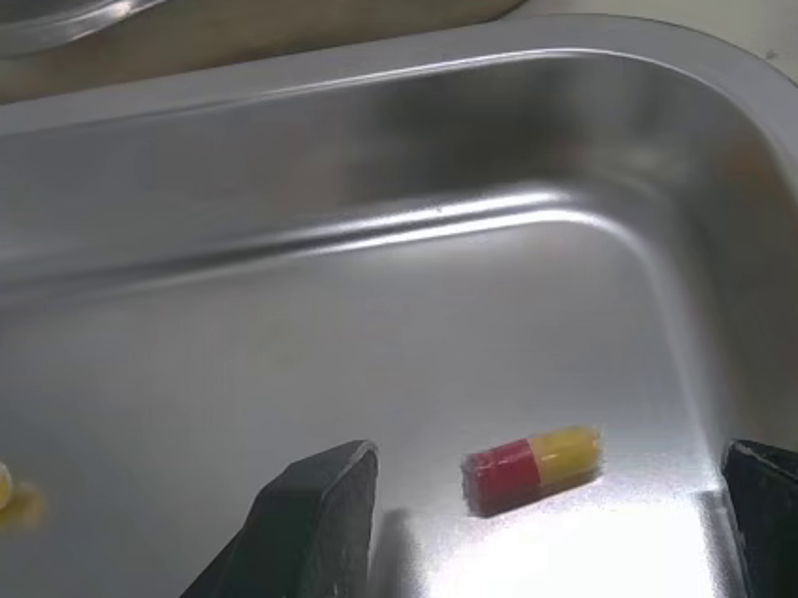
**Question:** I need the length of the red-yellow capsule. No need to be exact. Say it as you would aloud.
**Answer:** one inch

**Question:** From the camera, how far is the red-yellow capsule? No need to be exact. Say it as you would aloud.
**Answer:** four inches

